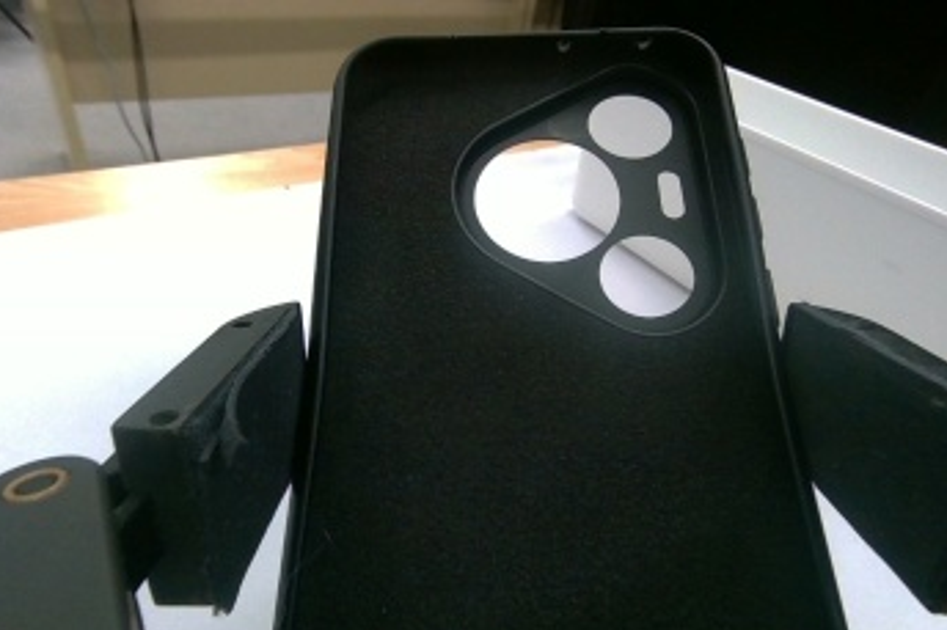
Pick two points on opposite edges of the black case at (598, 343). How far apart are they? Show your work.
True size: about 6.9 cm
Edges: (312, 343), (774, 343)
Size in pixels = 774 - 312 = 462 px
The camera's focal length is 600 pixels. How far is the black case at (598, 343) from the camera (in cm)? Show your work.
Distance from the camera = focal length * true size / size in pixels = 600 * 6.9 / 462 = 9.0 cm
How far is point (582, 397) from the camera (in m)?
0.089
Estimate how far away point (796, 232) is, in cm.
26.8
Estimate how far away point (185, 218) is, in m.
0.317
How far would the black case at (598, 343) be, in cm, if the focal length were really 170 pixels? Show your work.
Distance from the camera = focal length * true size / size in pixels = 170 * 6.9 / 462 = 2.5 cm
